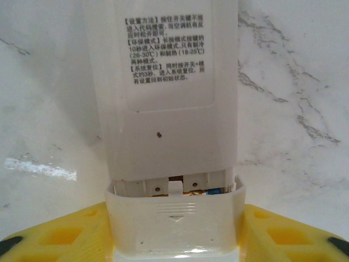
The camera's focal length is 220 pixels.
Required end-effector translation to the remote at column 169, row 109?
Left: 0.2 cm, up: 4.8 cm and forward: 0.0 cm.
